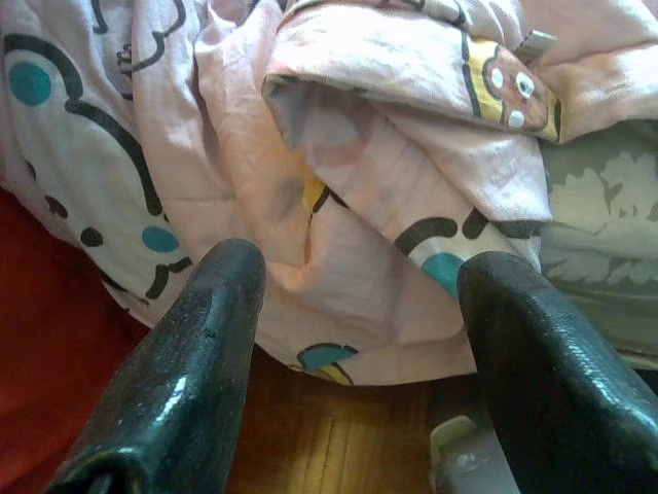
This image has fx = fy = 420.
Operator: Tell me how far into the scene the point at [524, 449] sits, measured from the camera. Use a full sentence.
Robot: The z-distance from the camera to the point at [524, 449] is 7.1 cm.
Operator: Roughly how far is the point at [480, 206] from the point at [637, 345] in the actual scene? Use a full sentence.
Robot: A string stretched from the point at [480, 206] to the point at [637, 345] would measure 20.9 cm.
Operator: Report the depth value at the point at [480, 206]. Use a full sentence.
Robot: The point at [480, 206] sits 18.6 cm from the camera.
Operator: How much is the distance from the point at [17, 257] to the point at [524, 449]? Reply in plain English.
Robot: Straight-line distance, the point at [17, 257] to the point at [524, 449]: 34.7 cm.
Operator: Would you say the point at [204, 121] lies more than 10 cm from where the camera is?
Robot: Yes.
